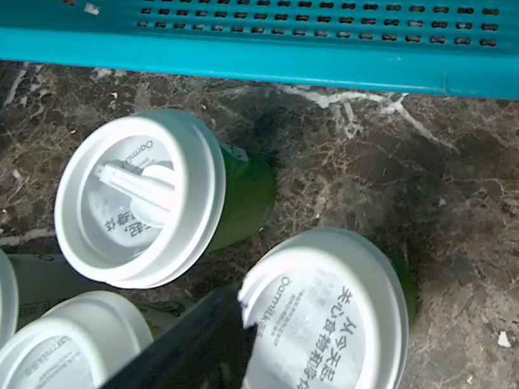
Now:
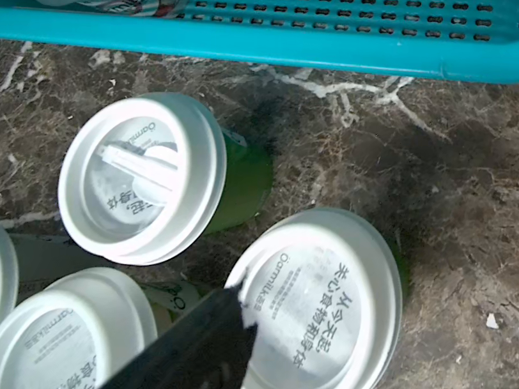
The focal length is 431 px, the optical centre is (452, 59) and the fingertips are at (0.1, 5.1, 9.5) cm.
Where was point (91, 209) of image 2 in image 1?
[89, 232]
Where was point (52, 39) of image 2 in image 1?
[49, 60]
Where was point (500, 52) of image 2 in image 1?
[506, 64]
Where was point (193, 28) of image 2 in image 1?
[190, 45]
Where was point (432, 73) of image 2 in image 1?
[434, 90]
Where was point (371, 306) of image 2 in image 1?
[376, 332]
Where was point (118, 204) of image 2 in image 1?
[116, 226]
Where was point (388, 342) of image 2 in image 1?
[394, 369]
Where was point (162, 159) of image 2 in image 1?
[159, 178]
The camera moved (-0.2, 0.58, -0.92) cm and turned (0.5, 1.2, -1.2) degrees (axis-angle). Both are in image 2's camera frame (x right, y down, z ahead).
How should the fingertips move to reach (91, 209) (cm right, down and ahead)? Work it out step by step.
In image 1: (89, 232)
Lens distortion: small
Without the rotation = (89, 232) rotated by (-0.5, -1.2, 1.2) degrees = (68, 232)
Disparity in x = 68 - 91 = -23 px
Pixels from centre = 68 - 452 = -384 px
Depth = (focal length × move right - pixels from centre × move ahead) / disparity = (431 × (-0.2) - (-384) × (-0.92)) / (-23) = (-86.2 - 353.28) / (-23) = -439.48 / (-23) = 19.1 cm
Right of the camera ≈ -16.1 cm
Down from the camera ≈ 6.2 cm
Offset = (right, down, depth) - fingertips = (-16.1, 6.2, 19.1) - (0.1, 5.1, 9.5) = (-16.2, 1.1, 9.6) cm
Between the fingers? no
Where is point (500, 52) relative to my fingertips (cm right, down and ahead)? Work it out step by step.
In image 1: (506, 64)
Lens distortion: small
Without the rotation = (506, 64) rotated by (-0.5, -1.2, 1.2) degrees = (497, 69)
Disparity in y = 69 - 52 = 17 px
Pixels from centre = 69 - 59 = 10 px
Depth = (focal length × move down - pixels from centre × move ahead) / disparity = (431 × 0.58 - 10 × (-0.92)) / 17 = (249.98 - (-9.2)) / 17 = 259.18 / 17 = 15.2 cm
Right of the camera = (x - centre x) × depth / focal length = (500 - 452) × 15.2 / 431 = 1.7 cm
Down from the camera = (y - centre y) × depth / focal length = (52 - 59) × 15.2 / 431 = -0.2 cm
Offset = (right, down, depth) - fingertips = (1.7, -0.2, 15.2) - (0.1, 5.1, 9.5) = (1.6, -5.3, 5.7) cm
Between the fingers? no
